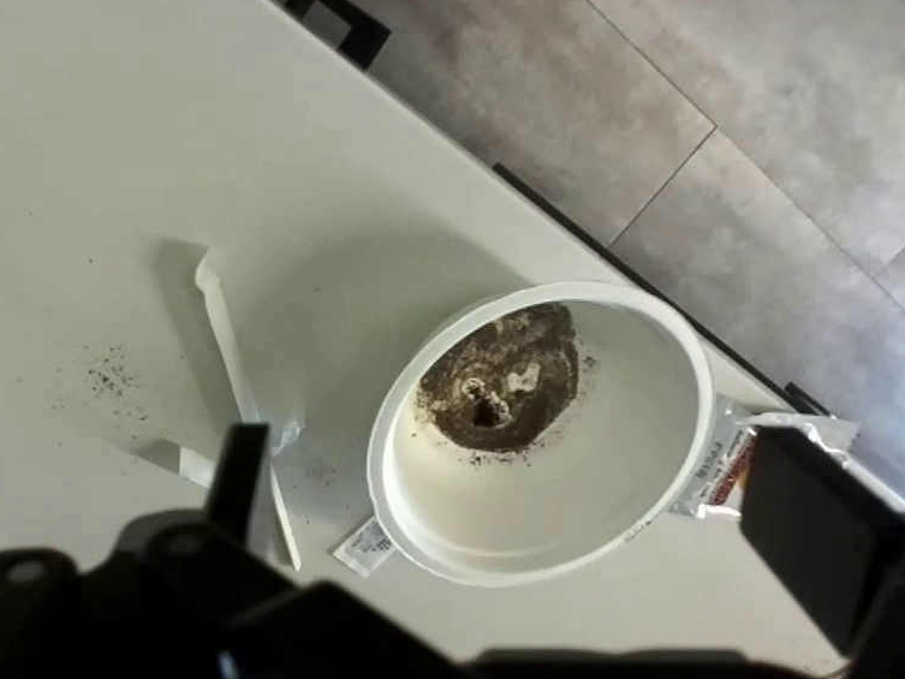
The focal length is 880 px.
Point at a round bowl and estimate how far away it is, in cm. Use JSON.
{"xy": [620, 454], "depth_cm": 41.9}
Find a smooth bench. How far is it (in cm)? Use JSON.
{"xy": [79, 166], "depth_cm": 33.3}
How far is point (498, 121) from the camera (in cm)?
126.0
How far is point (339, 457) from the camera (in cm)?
42.3
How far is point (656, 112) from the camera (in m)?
1.295
